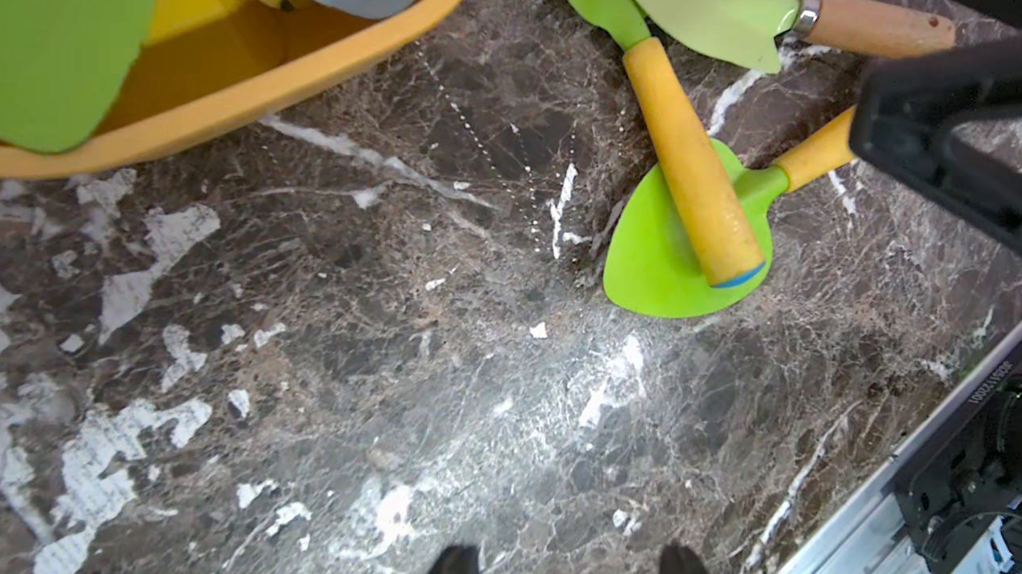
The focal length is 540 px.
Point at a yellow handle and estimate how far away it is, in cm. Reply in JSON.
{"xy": [706, 200], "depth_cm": 21.8}
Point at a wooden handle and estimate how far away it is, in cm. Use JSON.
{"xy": [866, 26], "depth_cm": 26.2}
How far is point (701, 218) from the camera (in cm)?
21.9
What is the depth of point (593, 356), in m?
0.235
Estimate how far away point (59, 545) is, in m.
0.164
